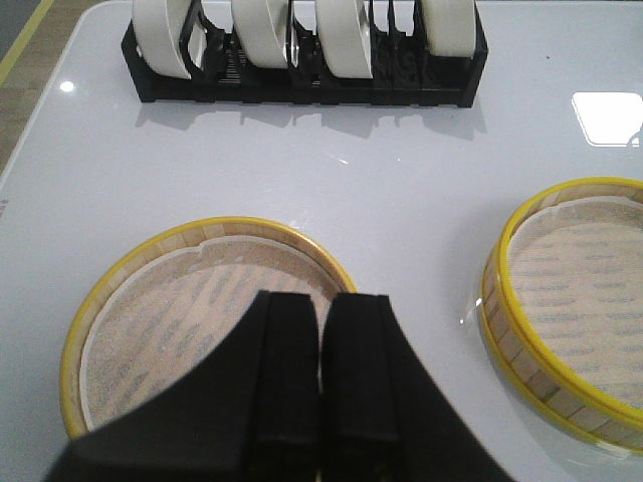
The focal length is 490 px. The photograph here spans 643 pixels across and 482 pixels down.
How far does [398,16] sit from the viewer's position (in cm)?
69.5

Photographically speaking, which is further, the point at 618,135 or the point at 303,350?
the point at 618,135

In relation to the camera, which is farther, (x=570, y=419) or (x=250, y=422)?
(x=570, y=419)

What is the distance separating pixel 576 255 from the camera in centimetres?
43.3

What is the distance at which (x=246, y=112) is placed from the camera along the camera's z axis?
58.7 centimetres

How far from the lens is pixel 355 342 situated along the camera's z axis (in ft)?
0.312

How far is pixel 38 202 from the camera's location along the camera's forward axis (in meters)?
0.511

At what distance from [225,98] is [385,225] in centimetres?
25.6

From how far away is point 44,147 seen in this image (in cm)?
55.5

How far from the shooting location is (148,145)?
55.7 cm

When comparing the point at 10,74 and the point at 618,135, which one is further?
the point at 10,74

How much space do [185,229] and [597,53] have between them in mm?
575

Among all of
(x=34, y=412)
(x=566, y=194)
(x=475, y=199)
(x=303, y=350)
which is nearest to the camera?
(x=303, y=350)

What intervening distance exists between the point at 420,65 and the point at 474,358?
350 mm

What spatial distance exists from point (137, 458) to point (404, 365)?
47mm

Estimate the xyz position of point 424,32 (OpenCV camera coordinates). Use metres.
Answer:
(0.115, -0.209, 0.556)

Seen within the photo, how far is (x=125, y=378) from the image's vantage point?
383mm

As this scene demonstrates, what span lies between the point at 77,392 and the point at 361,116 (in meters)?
0.401

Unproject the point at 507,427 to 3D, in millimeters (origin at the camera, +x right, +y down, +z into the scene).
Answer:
(142, 159, 380)

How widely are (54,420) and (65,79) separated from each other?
41.8 cm

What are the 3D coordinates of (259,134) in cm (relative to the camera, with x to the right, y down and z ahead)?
(-7.2, -9.7, 56.8)

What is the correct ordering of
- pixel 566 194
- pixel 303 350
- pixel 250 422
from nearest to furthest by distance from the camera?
pixel 250 422, pixel 303 350, pixel 566 194

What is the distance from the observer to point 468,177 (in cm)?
52.9
